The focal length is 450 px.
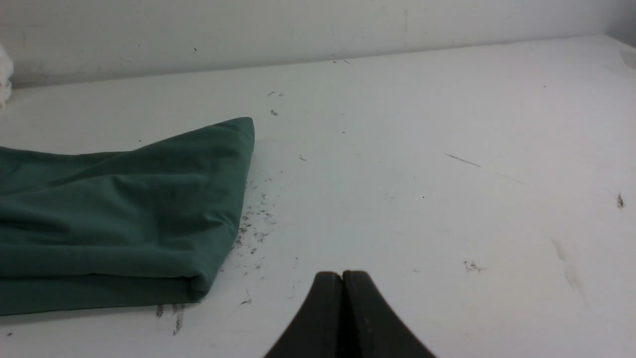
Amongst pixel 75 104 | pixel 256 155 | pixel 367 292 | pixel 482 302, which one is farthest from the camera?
pixel 75 104

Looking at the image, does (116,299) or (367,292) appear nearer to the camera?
(367,292)

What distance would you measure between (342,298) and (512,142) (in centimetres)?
43.3

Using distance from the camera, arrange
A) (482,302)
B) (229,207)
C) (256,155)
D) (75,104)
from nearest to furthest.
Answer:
(482,302), (229,207), (256,155), (75,104)

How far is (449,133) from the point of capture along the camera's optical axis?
0.505m

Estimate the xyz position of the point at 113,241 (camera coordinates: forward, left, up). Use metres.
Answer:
(0.352, 0.167, -0.043)

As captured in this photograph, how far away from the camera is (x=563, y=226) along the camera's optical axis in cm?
36.4

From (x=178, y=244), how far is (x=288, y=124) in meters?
0.243

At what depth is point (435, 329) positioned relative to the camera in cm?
29.0

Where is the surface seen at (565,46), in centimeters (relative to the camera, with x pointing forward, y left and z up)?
(71.1, -37.4, 22.0)

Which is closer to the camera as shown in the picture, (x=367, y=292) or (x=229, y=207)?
(x=367, y=292)

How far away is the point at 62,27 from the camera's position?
2.314ft

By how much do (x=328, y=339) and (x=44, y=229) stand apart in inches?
13.30

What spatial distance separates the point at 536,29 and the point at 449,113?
321mm

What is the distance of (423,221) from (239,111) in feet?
1.041

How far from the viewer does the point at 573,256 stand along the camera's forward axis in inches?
13.24

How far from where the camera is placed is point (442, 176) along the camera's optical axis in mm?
434

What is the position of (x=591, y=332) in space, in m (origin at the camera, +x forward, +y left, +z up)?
(0.281, -0.164, -0.090)

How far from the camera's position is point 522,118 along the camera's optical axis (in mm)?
522

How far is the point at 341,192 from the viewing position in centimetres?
41.9

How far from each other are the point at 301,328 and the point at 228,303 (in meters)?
0.244

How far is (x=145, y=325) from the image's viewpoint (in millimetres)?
304

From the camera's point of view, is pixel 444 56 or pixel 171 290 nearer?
pixel 171 290
